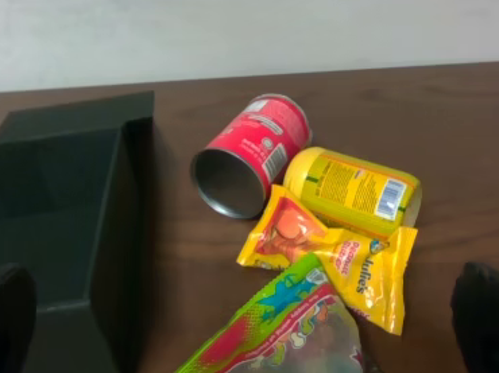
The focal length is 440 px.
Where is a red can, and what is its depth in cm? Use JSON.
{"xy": [244, 152], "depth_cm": 33.7}
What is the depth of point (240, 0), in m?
0.574
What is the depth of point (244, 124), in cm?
36.3
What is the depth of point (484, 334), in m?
0.084
